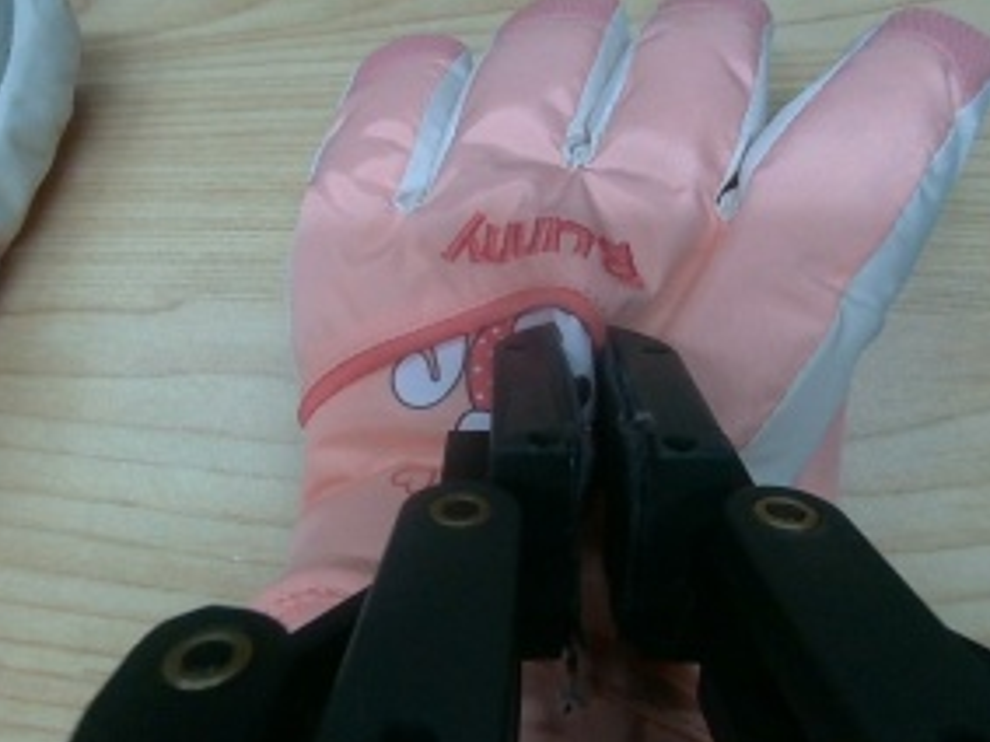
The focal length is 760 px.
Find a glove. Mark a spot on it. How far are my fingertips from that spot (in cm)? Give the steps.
Where the fingertips would meet: at (562, 404), depth ≈ 11.2 cm
Glove: at (561, 183), depth ≈ 12.6 cm
Ahead = object depth − fingertip depth = 12.6 − 11.2 = 1.4 cm
Right of the fingertips ≈ 0.1 cm
Down from the fingertips ≈ -3.6 cm
Straight-line distance = √(ahead² + right² + down²) = √(1.4² + 0.1² + (-3.6)²) = 3.9 cm
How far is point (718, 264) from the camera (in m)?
0.12
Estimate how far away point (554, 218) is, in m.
0.12
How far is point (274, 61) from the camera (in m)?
0.19
